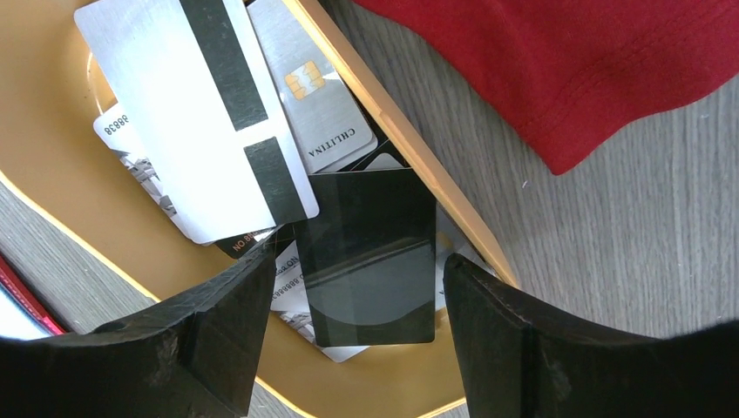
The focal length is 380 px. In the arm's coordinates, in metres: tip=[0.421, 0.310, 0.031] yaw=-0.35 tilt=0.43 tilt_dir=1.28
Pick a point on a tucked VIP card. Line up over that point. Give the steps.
Tucked VIP card: at (365, 243)
Going straight down, the gripper lands at: (357, 259)
Error right in the picture ~ 0.003 m
Error up in the picture ~ 0.009 m
Picture right, in the arm's axes = (cos(yaw), sin(yaw)) = (cos(-0.35), sin(-0.35)) = (0.939, -0.343)
Picture up, in the arm's axes = (-sin(yaw), cos(yaw)) = (0.343, 0.939)
Move = error right * picture right + error up * picture up = 0.003 * (0.939, -0.343) + 0.009 * (0.343, 0.939) = (0.006, 0.007) m
Goal = tip + move = (0.421, 0.310) + (0.006, 0.007) = (0.427, 0.317) m
Length of the move = sqrt(0.006**2 + 0.007**2) = 0.009 m
Lined up to begin with (within 0.02 m)? 0.009 < 0.02, so yes
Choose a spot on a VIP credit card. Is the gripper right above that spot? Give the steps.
VIP credit card: at (175, 50)
Going straight down, the gripper lands at: (357, 259)
Error right in the picture ~ -0.056 m
Error up in the picture ~ 0.077 m
Picture right, in the arm's axes = (cos(yaw), sin(yaw)) = (cos(-0.35), sin(-0.35)) = (0.939, -0.343)
Picture up, in the arm's axes = (-sin(yaw), cos(yaw)) = (0.343, 0.939)
Move = error right * picture right + error up * picture up = -0.056 * (0.939, -0.343) + 0.077 * (0.343, 0.939) = (-0.026, 0.092) m
Goal = tip + move = (0.421, 0.310) + (-0.026, 0.092) = (0.395, 0.402) m
Length of the move = sqrt((-0.026)**2 + 0.092**2) = 0.096 m
Lined up (within 0.02 m)? 0.096 >= 0.02, so no
